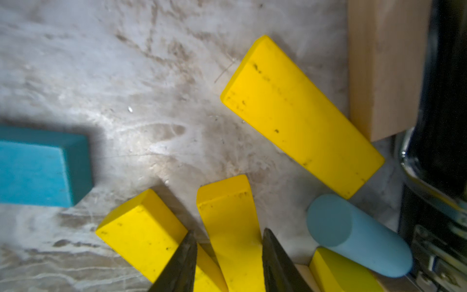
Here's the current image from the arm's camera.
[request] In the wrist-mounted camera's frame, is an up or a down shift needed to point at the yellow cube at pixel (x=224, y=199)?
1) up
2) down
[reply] 1)
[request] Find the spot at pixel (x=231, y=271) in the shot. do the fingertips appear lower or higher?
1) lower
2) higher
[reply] 2)
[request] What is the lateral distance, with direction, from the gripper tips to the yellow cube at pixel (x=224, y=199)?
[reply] left 0.3 cm
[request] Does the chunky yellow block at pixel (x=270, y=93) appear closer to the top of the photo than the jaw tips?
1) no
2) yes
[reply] 2)
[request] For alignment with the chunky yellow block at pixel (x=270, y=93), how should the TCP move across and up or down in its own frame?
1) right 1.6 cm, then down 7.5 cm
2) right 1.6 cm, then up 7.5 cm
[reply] 2)
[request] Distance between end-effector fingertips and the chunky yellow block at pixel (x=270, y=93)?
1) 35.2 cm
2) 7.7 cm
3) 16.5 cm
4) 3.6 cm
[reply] 2)
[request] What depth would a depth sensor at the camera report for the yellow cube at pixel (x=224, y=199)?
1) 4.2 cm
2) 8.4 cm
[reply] 2)
